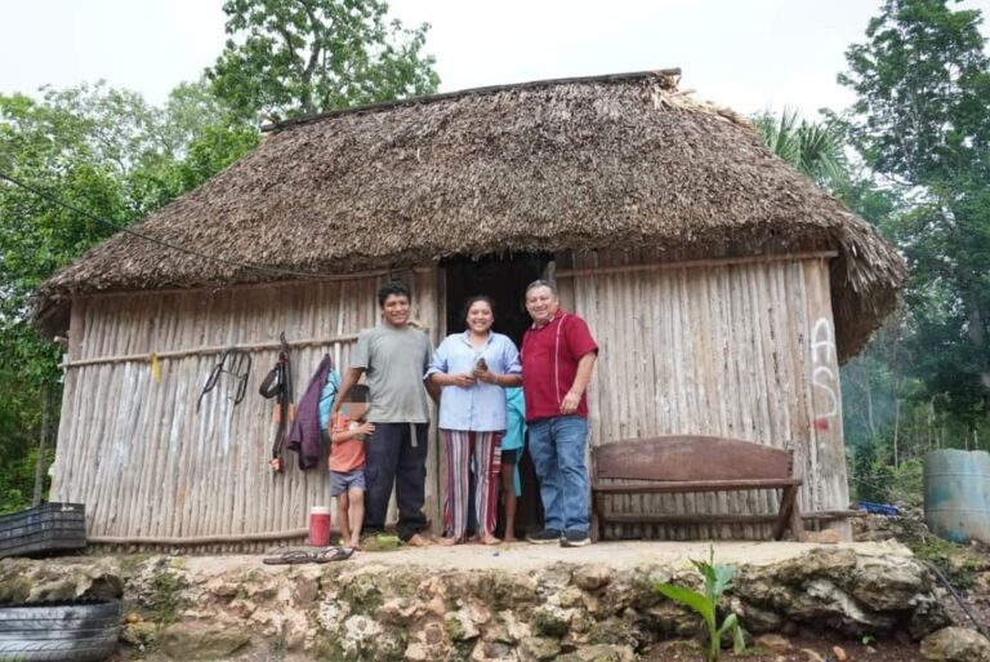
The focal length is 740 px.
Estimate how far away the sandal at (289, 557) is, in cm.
429.7
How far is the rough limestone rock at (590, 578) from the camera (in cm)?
363.7
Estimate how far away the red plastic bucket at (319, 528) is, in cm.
502.3
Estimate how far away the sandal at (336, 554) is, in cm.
428.1
